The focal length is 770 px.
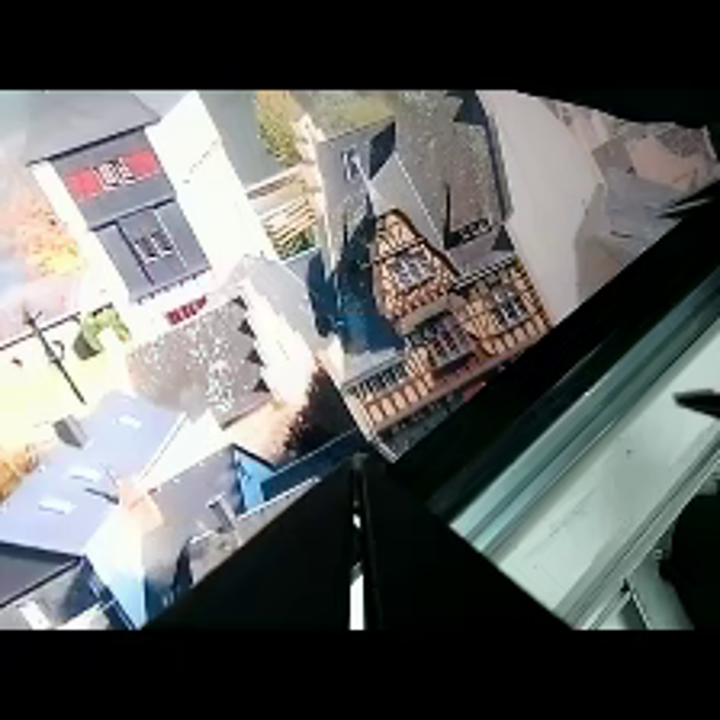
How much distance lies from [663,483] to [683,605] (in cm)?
9.7

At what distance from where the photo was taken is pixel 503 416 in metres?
0.538

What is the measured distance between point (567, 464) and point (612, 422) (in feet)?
0.204

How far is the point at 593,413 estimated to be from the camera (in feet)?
1.954

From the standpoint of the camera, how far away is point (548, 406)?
56.5 cm

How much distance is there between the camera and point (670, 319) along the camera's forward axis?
25.86 inches

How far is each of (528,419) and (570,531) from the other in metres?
0.092

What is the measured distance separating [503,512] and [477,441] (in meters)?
0.054

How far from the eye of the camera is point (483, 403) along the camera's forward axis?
1.734 ft

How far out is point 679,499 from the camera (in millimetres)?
640

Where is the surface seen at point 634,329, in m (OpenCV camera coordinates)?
(0.244, -0.035, 0.629)

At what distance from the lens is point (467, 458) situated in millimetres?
518

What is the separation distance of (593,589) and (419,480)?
6.96 inches

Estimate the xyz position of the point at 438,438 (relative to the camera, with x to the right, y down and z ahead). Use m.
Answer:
(0.067, 0.043, 0.505)

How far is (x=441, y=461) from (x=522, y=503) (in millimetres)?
81

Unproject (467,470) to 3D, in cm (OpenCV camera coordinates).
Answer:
(8.8, 6.6, 51.7)

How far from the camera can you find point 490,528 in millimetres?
527

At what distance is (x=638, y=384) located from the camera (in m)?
0.629
